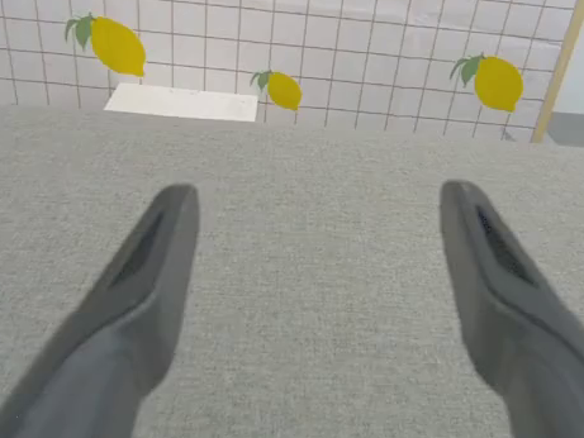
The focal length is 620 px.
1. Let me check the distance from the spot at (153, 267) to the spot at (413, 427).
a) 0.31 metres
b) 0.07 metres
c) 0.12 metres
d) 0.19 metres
d) 0.19 metres
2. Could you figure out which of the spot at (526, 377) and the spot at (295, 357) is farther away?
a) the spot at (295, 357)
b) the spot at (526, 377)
a) the spot at (295, 357)
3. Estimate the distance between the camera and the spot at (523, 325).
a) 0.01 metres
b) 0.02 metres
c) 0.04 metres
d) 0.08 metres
d) 0.08 metres
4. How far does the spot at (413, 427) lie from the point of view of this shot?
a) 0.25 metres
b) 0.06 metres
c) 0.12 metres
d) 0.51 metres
a) 0.25 metres
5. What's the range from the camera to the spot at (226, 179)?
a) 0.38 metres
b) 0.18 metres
a) 0.38 metres
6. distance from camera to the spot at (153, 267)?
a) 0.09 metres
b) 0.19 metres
a) 0.09 metres
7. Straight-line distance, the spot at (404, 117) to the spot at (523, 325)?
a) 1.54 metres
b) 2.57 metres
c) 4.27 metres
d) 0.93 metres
d) 0.93 metres
